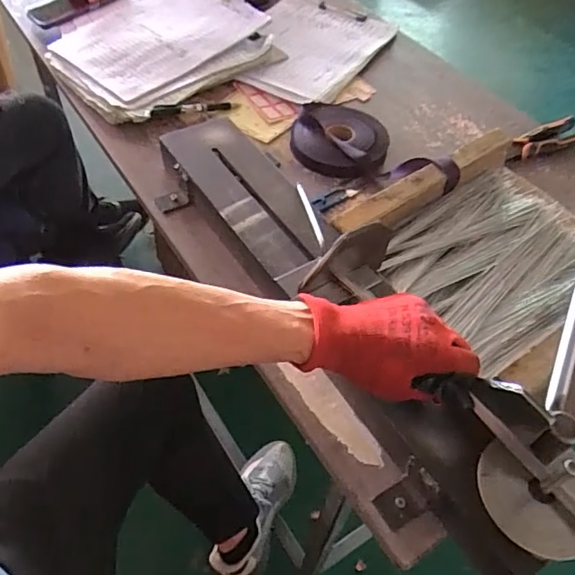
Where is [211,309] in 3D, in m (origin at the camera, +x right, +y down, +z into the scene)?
(-0.057, 0.016, 0.396)

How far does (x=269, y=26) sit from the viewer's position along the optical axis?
0.90 metres

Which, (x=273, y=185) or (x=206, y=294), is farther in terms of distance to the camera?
(x=273, y=185)

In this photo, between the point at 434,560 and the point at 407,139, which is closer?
the point at 407,139

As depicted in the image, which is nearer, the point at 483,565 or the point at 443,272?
the point at 483,565

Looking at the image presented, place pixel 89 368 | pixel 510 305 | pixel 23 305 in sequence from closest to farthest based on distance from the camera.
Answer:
1. pixel 23 305
2. pixel 89 368
3. pixel 510 305

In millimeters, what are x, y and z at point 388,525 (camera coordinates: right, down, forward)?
(85, 201, 448)

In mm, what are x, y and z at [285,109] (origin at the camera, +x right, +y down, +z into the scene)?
(-3, -273, 813)

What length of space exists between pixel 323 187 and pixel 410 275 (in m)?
0.20

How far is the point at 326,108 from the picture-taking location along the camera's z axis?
31.37 inches

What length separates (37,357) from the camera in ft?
1.17

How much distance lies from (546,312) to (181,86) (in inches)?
23.94

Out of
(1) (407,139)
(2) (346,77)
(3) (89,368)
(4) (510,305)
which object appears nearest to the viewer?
(3) (89,368)

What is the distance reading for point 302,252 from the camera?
0.57 metres

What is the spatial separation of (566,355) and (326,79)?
0.60m

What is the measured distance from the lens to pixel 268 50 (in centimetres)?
88.5

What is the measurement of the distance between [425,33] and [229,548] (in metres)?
2.11

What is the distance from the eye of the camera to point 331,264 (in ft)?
1.63

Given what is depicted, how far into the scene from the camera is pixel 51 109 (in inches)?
40.02

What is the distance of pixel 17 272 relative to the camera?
0.36m

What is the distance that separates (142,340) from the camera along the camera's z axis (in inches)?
14.93

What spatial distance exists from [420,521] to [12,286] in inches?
14.56

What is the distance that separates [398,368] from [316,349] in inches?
2.55
